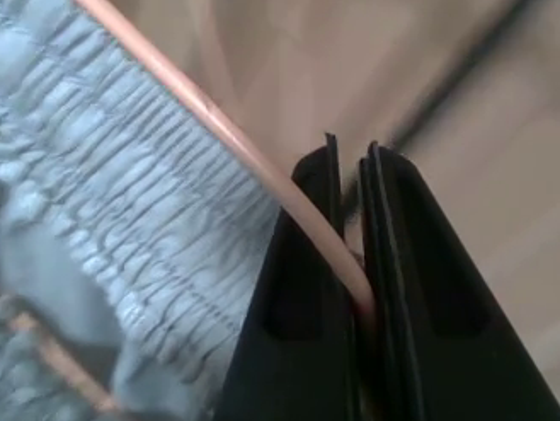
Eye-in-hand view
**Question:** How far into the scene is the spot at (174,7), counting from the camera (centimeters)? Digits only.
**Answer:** 72.6

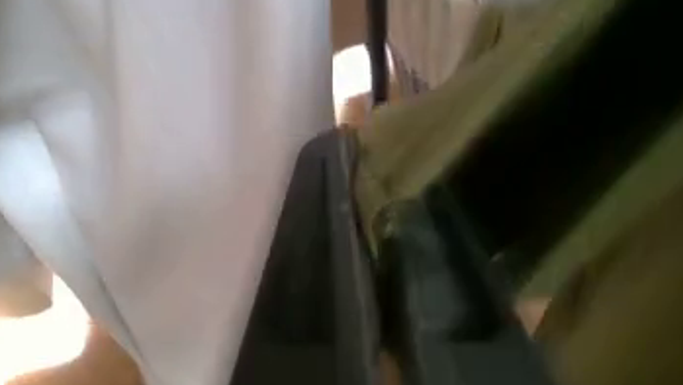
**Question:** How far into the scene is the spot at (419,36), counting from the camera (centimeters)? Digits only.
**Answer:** 60.3

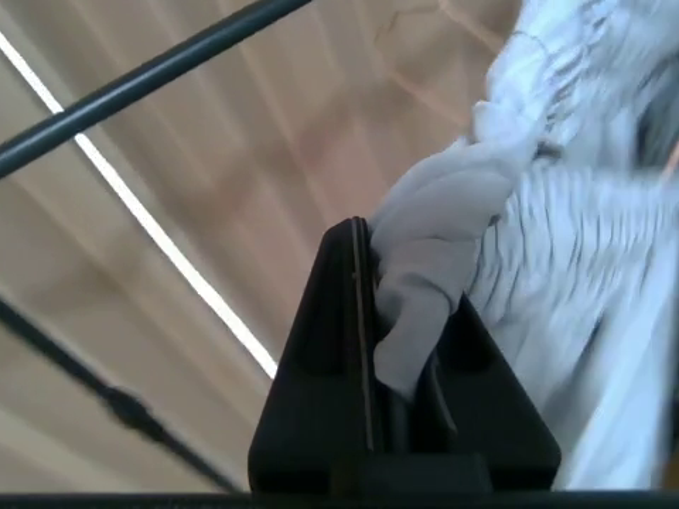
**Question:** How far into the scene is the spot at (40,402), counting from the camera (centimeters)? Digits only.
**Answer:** 78.2

